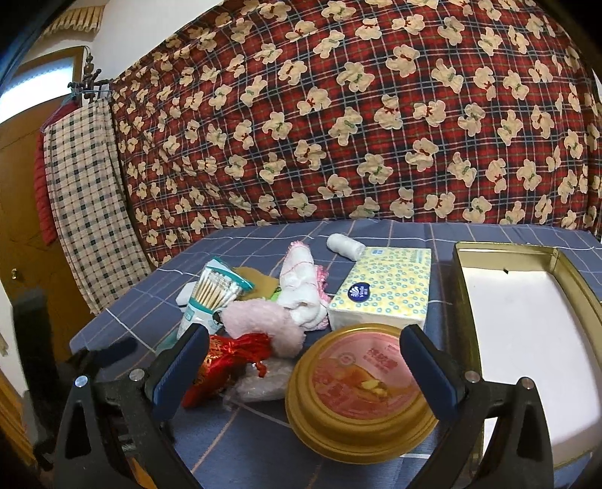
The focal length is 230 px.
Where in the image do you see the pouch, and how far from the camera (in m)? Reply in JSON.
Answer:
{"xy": [225, 361], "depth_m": 0.179}

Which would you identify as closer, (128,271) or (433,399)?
(433,399)

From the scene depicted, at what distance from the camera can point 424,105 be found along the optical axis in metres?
0.340

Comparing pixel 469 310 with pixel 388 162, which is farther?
pixel 388 162

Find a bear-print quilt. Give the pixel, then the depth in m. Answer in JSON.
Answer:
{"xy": [338, 132], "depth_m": 0.431}

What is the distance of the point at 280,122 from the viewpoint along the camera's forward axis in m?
0.456

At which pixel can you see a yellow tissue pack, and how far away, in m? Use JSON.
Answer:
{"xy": [383, 290], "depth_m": 0.211}

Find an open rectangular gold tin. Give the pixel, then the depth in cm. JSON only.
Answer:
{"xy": [460, 286], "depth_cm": 19.9}

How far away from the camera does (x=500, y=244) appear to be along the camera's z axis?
0.776 ft

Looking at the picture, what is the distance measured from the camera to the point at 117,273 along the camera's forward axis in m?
0.803

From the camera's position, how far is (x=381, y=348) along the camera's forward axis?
154 millimetres

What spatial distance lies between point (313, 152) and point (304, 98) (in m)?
0.129

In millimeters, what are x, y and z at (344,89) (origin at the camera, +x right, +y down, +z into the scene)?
(82, -347, 374)

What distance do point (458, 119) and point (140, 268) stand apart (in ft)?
4.078

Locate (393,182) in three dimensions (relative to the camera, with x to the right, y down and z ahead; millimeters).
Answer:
(195, -166, 456)

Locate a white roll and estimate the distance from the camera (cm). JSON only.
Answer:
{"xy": [344, 245], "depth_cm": 39.2}

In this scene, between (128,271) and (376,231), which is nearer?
(376,231)

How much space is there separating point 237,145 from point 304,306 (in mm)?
486

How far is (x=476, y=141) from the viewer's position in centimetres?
33.6

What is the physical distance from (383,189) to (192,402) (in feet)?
1.661

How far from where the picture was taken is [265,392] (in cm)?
16.3

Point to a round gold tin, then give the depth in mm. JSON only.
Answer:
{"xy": [361, 388], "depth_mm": 129}

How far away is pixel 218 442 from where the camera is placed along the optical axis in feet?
0.471
